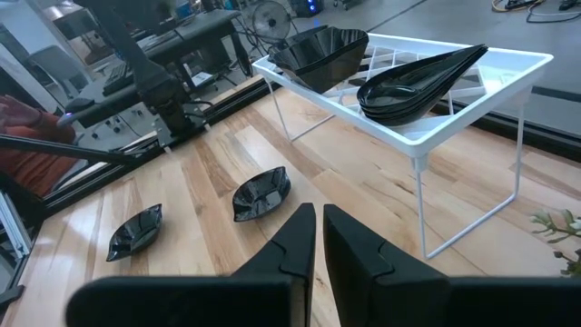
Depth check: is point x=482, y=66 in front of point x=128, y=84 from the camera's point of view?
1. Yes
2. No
1
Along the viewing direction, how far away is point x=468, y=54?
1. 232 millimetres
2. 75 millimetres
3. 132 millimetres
1
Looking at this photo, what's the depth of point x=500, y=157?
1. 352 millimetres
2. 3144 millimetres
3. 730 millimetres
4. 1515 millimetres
1
